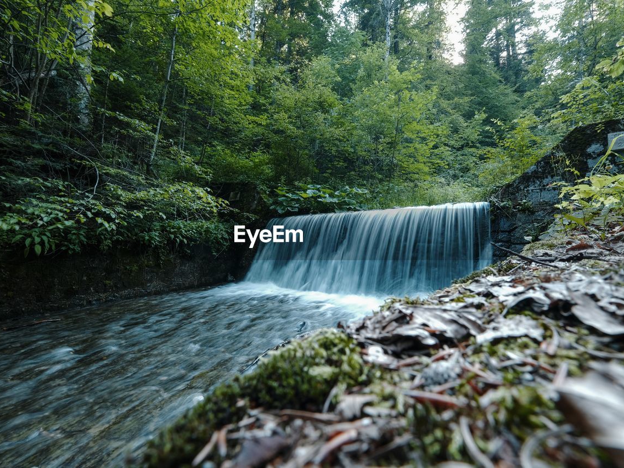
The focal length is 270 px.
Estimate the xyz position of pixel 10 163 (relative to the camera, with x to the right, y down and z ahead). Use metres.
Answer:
(-4.64, -1.09, 4.39)

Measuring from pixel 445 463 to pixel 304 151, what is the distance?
32.5 feet

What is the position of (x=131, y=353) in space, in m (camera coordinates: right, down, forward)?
(-1.82, 1.22, 2.83)

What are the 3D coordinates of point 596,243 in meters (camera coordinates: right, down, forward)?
(2.23, 0.07, 2.01)

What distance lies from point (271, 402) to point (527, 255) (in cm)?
243

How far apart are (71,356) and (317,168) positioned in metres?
9.15

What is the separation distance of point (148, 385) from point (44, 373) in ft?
3.51

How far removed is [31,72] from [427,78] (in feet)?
67.4

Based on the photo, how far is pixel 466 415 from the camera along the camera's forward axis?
52 centimetres

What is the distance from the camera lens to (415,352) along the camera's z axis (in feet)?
2.77

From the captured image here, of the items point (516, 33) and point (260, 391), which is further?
point (516, 33)

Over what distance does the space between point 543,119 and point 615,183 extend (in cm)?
825

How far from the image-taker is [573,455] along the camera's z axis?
0.39 meters

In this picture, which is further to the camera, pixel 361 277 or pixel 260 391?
pixel 361 277

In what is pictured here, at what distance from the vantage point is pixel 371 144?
10521 mm

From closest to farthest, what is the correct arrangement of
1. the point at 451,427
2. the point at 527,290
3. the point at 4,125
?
the point at 451,427 < the point at 527,290 < the point at 4,125

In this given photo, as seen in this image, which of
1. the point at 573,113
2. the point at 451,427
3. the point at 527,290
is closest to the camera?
the point at 451,427

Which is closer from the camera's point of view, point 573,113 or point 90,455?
point 90,455

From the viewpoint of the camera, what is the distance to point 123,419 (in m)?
1.80

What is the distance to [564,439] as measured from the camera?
1.35 ft

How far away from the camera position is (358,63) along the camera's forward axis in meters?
15.7

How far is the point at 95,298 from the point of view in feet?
15.8

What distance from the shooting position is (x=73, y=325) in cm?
371
